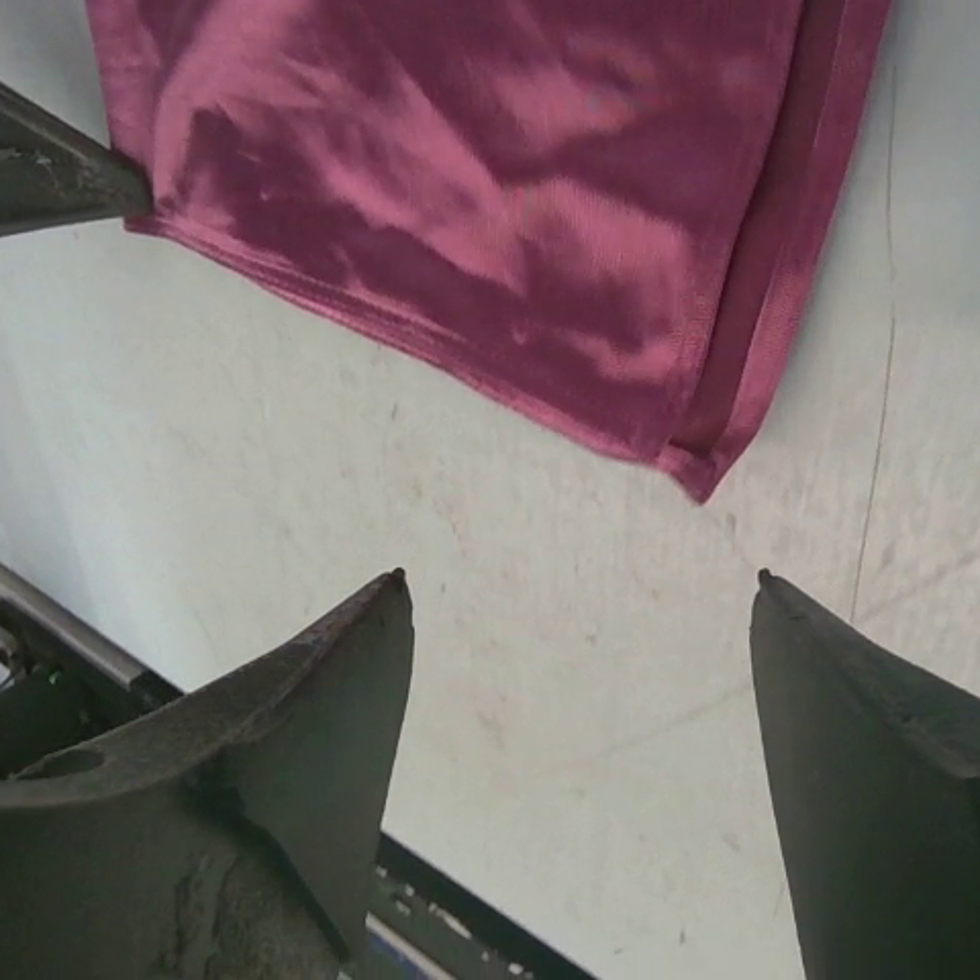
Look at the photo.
[request] Does the fabric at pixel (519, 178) appear on the left or right relative to the tool tip? Reply in plain English.
[reply] Confirmed: left.
[request] Please report the distance between the lens and the fabric. Reply in plain English.
[reply] About 21.2 centimeters.
